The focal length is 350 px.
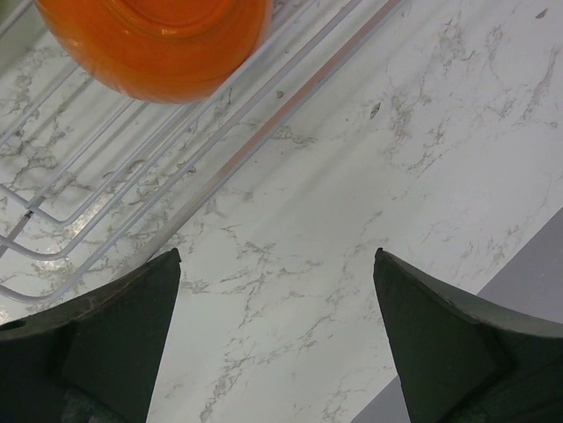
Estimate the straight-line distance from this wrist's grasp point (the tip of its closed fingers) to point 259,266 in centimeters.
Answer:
14.1

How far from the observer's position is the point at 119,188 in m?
0.227

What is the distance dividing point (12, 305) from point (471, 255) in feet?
1.378

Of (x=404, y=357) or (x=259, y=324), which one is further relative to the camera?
(x=259, y=324)

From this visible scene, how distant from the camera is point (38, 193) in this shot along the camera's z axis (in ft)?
0.689

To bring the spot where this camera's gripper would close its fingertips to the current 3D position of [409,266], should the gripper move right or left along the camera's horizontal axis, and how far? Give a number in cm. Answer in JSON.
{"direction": "right", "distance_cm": 4.9}

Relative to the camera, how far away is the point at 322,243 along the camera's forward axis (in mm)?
301

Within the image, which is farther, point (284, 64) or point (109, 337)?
point (284, 64)

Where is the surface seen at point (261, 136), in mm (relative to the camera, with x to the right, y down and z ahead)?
(-13, -55, 247)

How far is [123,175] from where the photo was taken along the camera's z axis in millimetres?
225

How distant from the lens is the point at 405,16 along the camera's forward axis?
9.86 inches

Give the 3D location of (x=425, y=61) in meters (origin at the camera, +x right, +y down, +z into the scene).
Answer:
(0.115, -0.119, 0.270)

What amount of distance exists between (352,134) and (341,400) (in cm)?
30.6

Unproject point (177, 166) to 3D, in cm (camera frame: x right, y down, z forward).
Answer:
(-7.0, -3.1, 23.5)

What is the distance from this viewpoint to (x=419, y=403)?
0.103 metres

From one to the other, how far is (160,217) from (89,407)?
17.3cm

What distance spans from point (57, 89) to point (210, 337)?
0.713 feet

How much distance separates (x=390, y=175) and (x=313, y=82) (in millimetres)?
109

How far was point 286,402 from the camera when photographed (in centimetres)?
36.4

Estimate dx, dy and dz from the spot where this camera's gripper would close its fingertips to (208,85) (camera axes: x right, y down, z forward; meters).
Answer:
(-0.034, -0.084, 0.022)

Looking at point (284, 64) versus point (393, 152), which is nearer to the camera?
point (284, 64)

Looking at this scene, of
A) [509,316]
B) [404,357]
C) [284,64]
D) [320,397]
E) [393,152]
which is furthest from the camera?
[320,397]

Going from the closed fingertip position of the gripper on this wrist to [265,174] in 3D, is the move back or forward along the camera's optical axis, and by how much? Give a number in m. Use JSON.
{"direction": "forward", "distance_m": 0.110}

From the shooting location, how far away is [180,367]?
29.9 centimetres

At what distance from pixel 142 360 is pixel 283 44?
0.669 feet

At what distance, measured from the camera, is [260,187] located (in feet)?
0.858

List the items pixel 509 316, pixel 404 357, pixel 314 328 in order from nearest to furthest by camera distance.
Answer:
pixel 509 316, pixel 404 357, pixel 314 328
